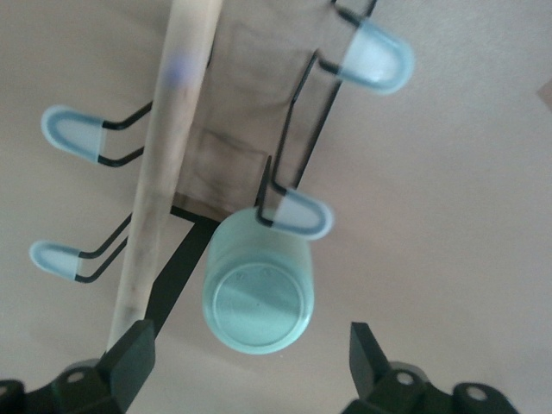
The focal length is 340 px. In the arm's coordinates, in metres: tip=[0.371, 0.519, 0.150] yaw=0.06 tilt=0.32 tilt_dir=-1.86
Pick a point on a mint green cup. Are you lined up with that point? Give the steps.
Mint green cup: pixel (257, 286)
Spot straight below the gripper: (258, 317)
Error right in the image ≈ -0.001 m
Error up in the image ≈ 0.017 m
Image right, in the arm's axes = (cos(yaw), sin(yaw)) = (cos(0.06), sin(0.06)) = (0.998, 0.060)
Image up, in the arm's axes = (-sin(yaw), cos(yaw)) = (-0.060, 0.998)
Move = error right × image right + error up × image up = -0.001 × (0.998, 0.060) + 0.017 × (-0.060, 0.998) = (-0.002, 0.017) m
New position = tip + move = (0.371, 0.519) + (-0.002, 0.017) = (0.369, 0.536) m
Length of the move = √((-0.002)² + 0.017²) = 0.017 m
Lined up (within 0.02 m)? 0.017 < 0.02, so yes
